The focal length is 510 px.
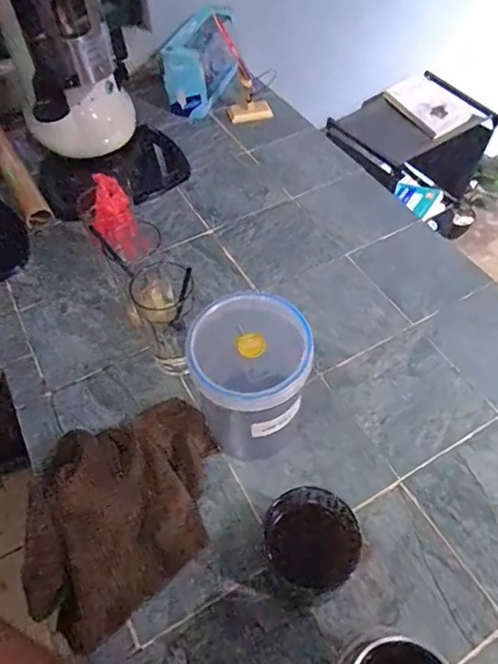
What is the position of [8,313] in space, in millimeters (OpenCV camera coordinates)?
(-346, -28, 730)

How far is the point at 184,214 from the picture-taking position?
0.836 m

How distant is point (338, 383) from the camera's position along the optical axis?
24.81 inches

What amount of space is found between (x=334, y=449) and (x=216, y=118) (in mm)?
701

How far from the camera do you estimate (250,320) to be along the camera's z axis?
0.515 meters

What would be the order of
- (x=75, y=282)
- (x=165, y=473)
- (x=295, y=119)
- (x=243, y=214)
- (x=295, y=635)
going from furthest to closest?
(x=295, y=119)
(x=243, y=214)
(x=75, y=282)
(x=165, y=473)
(x=295, y=635)

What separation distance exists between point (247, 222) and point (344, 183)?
0.204 meters

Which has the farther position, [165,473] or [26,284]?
[26,284]

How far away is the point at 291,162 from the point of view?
912 mm

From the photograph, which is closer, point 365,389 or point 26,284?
point 365,389

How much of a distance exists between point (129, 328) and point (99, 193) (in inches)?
7.17

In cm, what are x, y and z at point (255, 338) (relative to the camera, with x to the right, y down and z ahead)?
(0.6, 0.5, 48.3)

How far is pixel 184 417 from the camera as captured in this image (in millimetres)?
598

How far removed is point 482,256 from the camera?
2170mm

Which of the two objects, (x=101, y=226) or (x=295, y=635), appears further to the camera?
(x=101, y=226)

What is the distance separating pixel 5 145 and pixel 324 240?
613 millimetres

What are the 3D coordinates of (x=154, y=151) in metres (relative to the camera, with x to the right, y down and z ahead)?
(-0.186, -0.356, 0.980)

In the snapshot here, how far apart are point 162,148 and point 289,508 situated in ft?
2.430

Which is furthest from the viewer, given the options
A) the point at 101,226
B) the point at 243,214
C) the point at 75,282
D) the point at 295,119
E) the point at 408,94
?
the point at 408,94

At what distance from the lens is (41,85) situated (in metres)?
0.808

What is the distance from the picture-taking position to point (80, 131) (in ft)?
2.915

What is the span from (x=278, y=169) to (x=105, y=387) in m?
0.504

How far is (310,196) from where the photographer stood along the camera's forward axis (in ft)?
2.807
